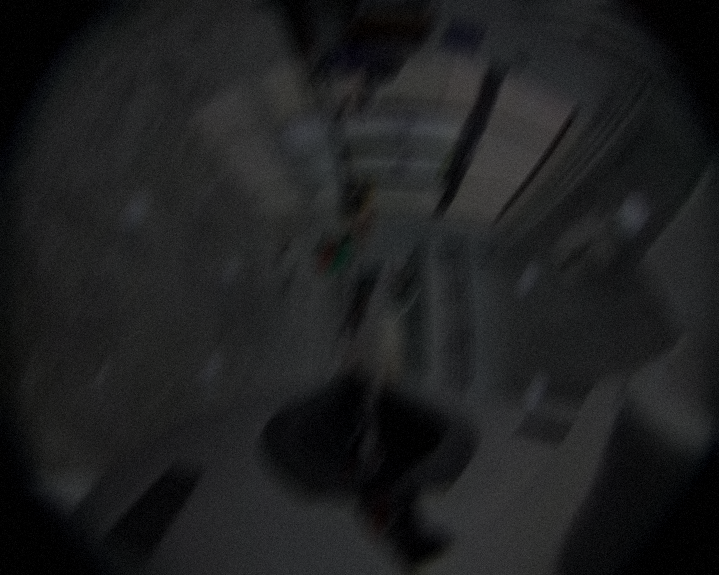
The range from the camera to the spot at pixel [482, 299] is 465 cm.
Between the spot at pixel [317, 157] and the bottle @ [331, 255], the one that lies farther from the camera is the spot at pixel [317, 157].
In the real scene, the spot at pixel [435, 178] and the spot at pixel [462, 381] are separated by 542 cm, point to point.
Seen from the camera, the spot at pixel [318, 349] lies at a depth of 53 cm.
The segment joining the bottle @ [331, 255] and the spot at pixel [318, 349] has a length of 35 cm.
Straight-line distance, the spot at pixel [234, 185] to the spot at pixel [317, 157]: 35 cm.
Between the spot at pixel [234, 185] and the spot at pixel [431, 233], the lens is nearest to the spot at pixel [234, 185].
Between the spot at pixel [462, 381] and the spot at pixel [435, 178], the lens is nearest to the spot at pixel [435, 178].
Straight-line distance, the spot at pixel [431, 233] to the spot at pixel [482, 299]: 261 cm.
